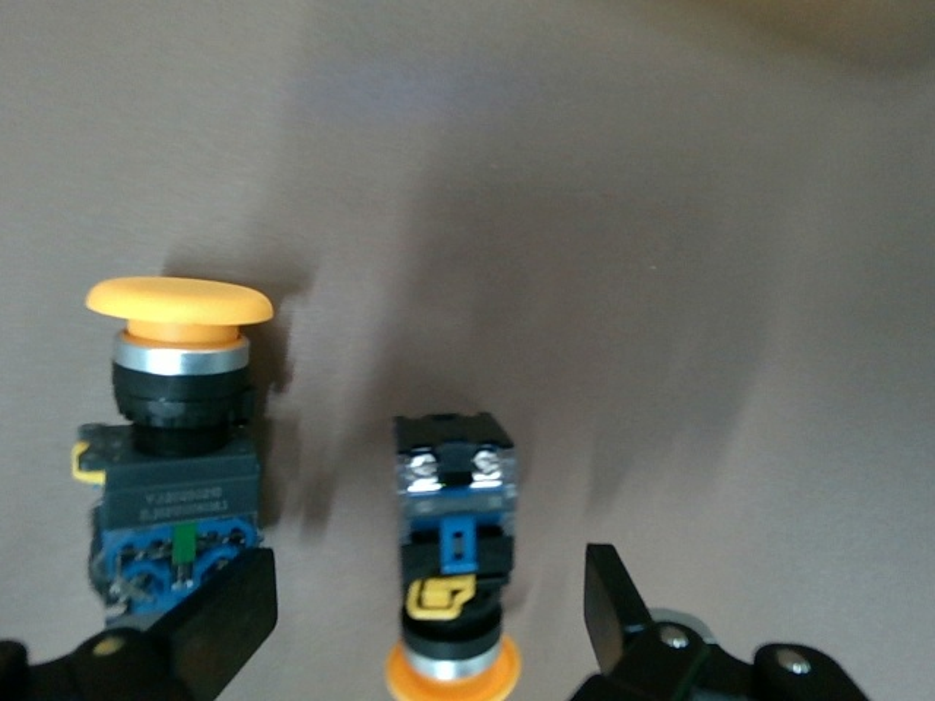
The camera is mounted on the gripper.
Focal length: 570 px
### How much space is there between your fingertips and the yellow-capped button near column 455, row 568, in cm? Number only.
3.2

